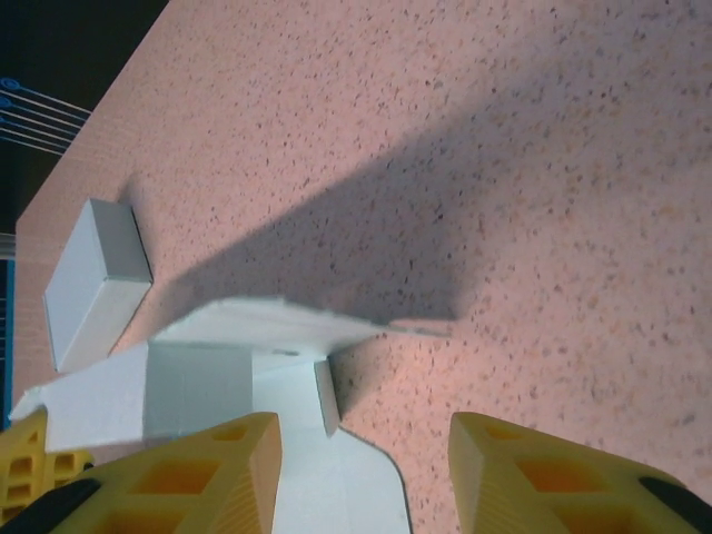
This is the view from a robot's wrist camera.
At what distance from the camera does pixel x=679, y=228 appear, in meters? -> 0.152 m
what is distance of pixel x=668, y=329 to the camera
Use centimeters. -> 15.1 cm
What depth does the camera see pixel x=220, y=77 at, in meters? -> 0.361 m
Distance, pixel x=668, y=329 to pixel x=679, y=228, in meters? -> 0.036 m
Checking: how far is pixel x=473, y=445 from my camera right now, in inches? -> 2.9 in
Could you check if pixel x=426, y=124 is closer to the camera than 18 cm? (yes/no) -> no
